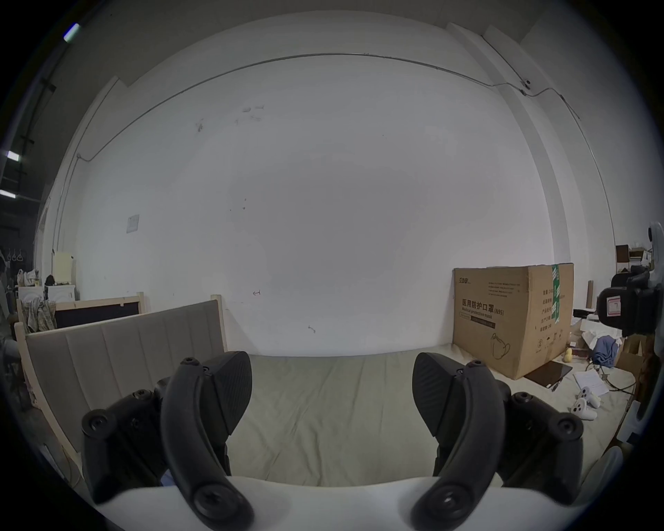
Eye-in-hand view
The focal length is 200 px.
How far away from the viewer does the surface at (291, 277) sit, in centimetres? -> 115.4 centimetres
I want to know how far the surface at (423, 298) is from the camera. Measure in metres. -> 1.137 metres
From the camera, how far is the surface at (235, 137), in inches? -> 46.9 inches
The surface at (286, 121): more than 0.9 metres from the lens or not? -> yes
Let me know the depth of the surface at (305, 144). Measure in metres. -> 1.177 metres
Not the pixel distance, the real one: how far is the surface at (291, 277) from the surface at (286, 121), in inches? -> 45.4 inches
